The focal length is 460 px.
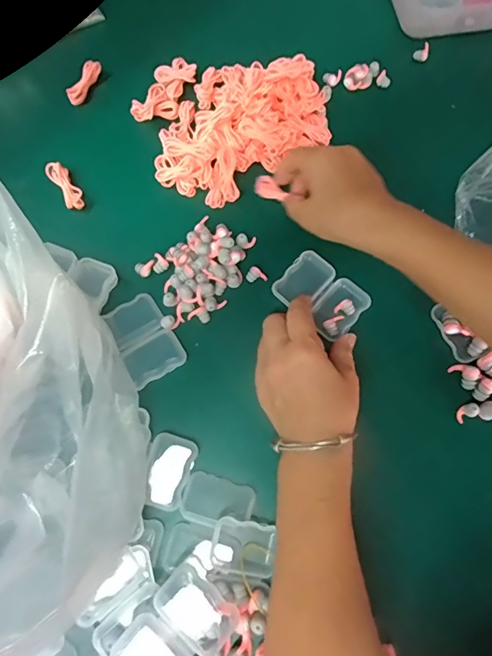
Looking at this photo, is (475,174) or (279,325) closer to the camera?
(279,325)

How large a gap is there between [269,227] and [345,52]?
0.729 ft

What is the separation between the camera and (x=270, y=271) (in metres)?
0.418

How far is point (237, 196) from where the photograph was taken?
1.414ft

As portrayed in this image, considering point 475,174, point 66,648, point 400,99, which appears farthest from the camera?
point 400,99

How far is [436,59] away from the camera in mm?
495

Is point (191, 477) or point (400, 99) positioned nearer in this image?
point (191, 477)

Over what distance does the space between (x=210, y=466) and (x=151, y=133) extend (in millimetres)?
329

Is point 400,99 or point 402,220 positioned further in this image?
point 400,99

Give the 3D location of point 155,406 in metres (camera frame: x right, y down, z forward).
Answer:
(-0.075, 0.065, 0.377)

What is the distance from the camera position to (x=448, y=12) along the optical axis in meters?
0.482

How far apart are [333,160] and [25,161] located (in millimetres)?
303

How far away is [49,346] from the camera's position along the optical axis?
319mm

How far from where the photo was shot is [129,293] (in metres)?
0.407

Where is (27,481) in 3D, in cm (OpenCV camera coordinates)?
(-15.4, 10.8, 32.1)

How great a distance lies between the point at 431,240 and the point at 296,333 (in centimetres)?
11.6

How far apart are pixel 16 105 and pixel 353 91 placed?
0.356m

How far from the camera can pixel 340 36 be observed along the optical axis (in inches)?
19.67

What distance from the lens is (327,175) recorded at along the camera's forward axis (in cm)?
35.9

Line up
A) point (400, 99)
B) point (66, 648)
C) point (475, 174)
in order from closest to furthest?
point (66, 648) → point (475, 174) → point (400, 99)

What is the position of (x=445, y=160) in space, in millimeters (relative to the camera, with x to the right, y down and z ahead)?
(222, -186, 507)

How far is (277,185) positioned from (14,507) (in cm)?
34.2

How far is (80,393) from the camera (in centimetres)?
31.4
